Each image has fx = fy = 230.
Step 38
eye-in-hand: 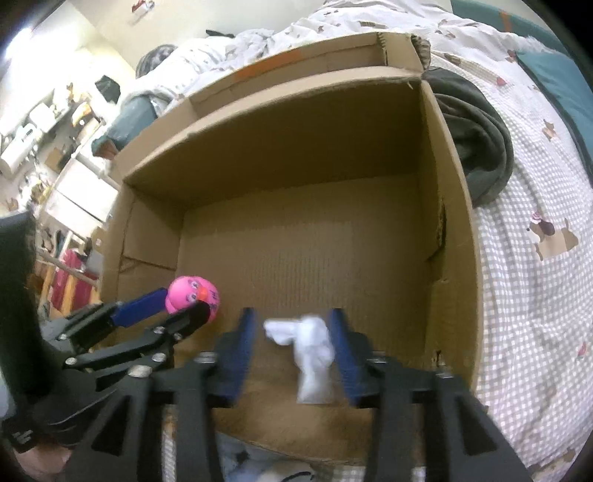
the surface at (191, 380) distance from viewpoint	6 cm
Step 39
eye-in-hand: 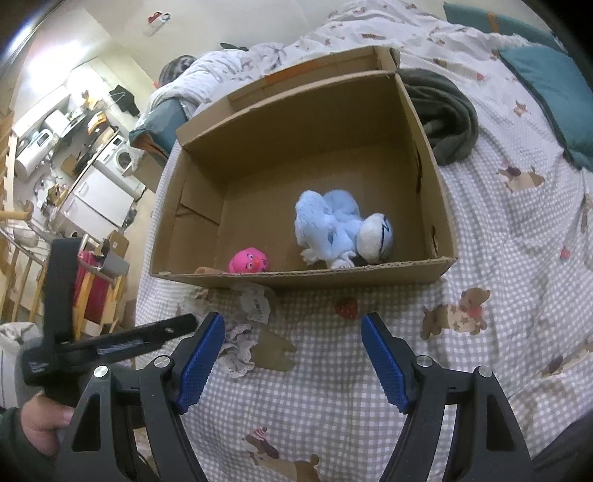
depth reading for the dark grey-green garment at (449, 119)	20 cm
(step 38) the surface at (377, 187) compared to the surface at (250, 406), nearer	the surface at (250, 406)
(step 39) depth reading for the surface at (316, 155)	28 cm
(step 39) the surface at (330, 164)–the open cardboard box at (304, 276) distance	18 cm
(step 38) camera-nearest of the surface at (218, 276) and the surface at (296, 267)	the surface at (296, 267)
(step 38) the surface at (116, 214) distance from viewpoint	18 cm
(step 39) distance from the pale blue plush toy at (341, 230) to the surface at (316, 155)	15 cm
